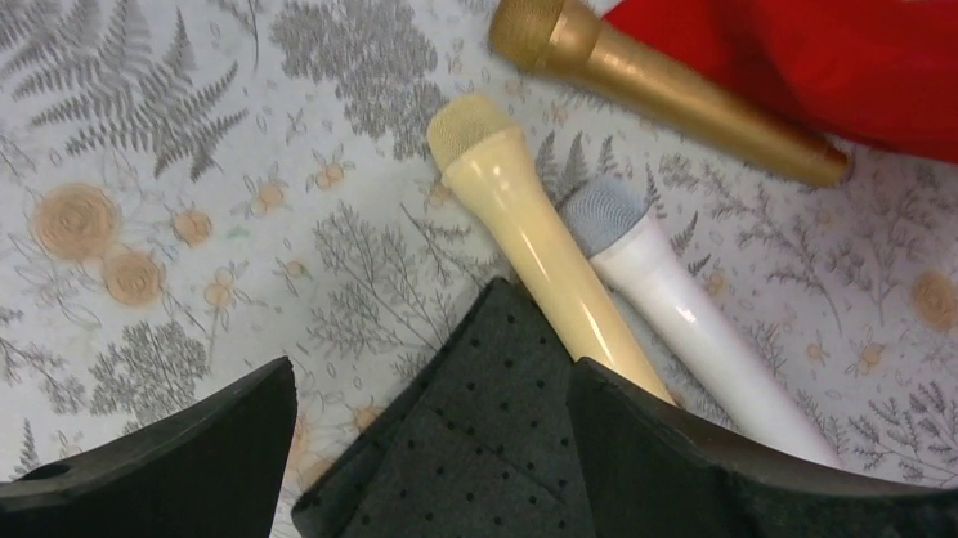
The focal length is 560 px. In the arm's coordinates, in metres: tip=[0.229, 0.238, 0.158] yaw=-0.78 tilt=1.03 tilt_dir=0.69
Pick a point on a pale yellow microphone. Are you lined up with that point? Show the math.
Pale yellow microphone: pixel (483, 158)
Going straight down, the gripper lands at: (389, 376)
Offset right in the image ≈ 0.042 m
Offset up in the image ≈ 0.107 m
Image right, in the arm's axes = (cos(yaw), sin(yaw)) = (cos(-0.78), sin(-0.78)) = (0.711, -0.703)
Image up, in the arm's axes = (-sin(yaw), cos(yaw)) = (0.703, 0.711)
Move = offset right × image right + offset up × image up = 0.042 × (0.711, -0.703) + 0.107 × (0.703, 0.711) = (0.105, 0.047) m
Target = tip + move = (0.229, 0.238) + (0.105, 0.047) = (0.334, 0.285) m
Distance to move = √(0.105² + 0.047²) = 0.115 m
Lined up (within 0.02 m)? 0.115 ≥ 0.02, so no
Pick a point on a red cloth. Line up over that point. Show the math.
Red cloth: pixel (847, 55)
Going straight down, the gripper lands at: (389, 376)
Offset right in the image ≈ 0.229 m
Offset up in the image ≈ 0.161 m
Image right, in the arm's axes = (cos(yaw), sin(yaw)) = (cos(-0.78), sin(-0.78)) = (0.711, -0.703)
Image up, in the arm's axes = (-sin(yaw), cos(yaw)) = (0.703, 0.711)
Move = offset right × image right + offset up × image up = 0.229 × (0.711, -0.703) + 0.161 × (0.703, 0.711) = (0.276, -0.047) m
Target = tip + move = (0.229, 0.238) + (0.276, -0.047) = (0.505, 0.191) m
Distance to move = √(0.276² + (-0.047)²) = 0.280 m
Already lined up (within 0.02 m)? 0.280 ≥ 0.02, so no
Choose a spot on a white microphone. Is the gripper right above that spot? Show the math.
White microphone: pixel (619, 236)
Going straight down, the gripper lands at: (389, 376)
Offset right in the image ≈ 0.114 m
Offset up in the image ≈ 0.070 m
Image right, in the arm's axes = (cos(yaw), sin(yaw)) = (cos(-0.78), sin(-0.78)) = (0.711, -0.703)
Image up, in the arm's axes = (-sin(yaw), cos(yaw)) = (0.703, 0.711)
Move = offset right × image right + offset up × image up = 0.114 × (0.711, -0.703) + 0.070 × (0.703, 0.711) = (0.130, -0.030) m
Target = tip + move = (0.229, 0.238) + (0.130, -0.030) = (0.359, 0.208) m
Distance to move = √(0.130² + (-0.030)²) = 0.133 m
Lined up (within 0.02 m)? 0.133 ≥ 0.02, so no
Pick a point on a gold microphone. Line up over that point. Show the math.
Gold microphone: pixel (551, 36)
Going straight down, the gripper lands at: (389, 376)
Offset right in the image ≈ 0.082 m
Offset up in the image ≈ 0.178 m
Image right, in the arm's axes = (cos(yaw), sin(yaw)) = (cos(-0.78), sin(-0.78)) = (0.711, -0.703)
Image up, in the arm's axes = (-sin(yaw), cos(yaw)) = (0.703, 0.711)
Move = offset right × image right + offset up × image up = 0.082 × (0.711, -0.703) + 0.178 × (0.703, 0.711) = (0.183, 0.069) m
Target = tip + move = (0.229, 0.238) + (0.183, 0.069) = (0.412, 0.307) m
Distance to move = √(0.183² + 0.069²) = 0.196 m
Already lined up (within 0.02 m)? 0.196 ≥ 0.02, so no
